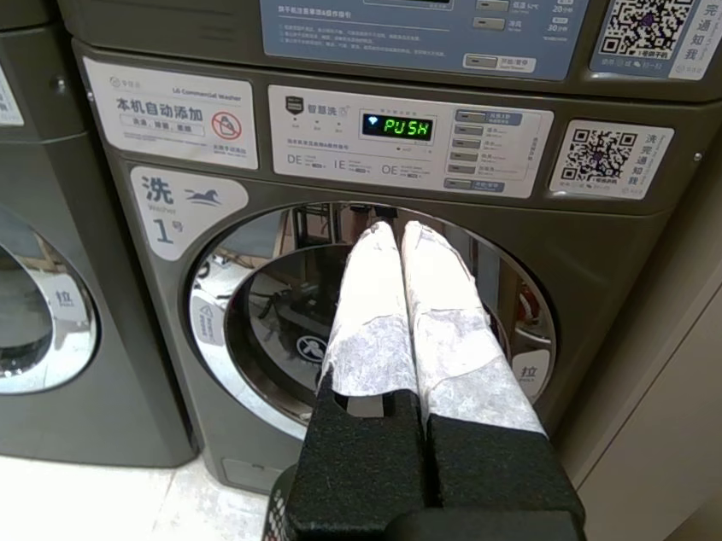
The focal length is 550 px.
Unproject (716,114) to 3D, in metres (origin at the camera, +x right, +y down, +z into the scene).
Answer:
(0.341, -0.150, 0.538)

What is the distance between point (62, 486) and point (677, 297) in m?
1.26

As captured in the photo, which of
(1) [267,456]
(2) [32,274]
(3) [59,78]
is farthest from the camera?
(1) [267,456]

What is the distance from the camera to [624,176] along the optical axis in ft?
1.90

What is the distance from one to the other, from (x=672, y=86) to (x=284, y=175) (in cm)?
39.0

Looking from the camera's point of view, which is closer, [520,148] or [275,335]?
[520,148]

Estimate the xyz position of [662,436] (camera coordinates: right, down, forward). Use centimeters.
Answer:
(46.2, 25.5, 86.4)

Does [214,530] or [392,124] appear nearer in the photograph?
[392,124]

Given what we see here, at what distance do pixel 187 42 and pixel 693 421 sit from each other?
0.84 meters

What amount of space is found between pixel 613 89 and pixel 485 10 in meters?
0.14

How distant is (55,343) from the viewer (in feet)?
3.08

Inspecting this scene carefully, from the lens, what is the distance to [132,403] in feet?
3.50

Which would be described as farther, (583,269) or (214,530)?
(214,530)

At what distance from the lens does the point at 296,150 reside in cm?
59.2

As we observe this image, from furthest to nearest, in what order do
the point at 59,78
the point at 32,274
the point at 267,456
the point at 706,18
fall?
the point at 267,456 → the point at 32,274 → the point at 59,78 → the point at 706,18

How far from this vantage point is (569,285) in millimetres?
698

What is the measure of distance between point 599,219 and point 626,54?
7.46 inches

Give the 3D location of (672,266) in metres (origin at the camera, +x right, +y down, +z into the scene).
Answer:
(0.388, -0.005, 0.701)

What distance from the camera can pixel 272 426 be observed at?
39.57 inches

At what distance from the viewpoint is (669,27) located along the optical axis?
1.551ft

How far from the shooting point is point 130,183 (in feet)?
2.21

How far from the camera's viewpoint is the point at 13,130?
65.7 cm

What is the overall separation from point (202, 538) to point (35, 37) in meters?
0.99
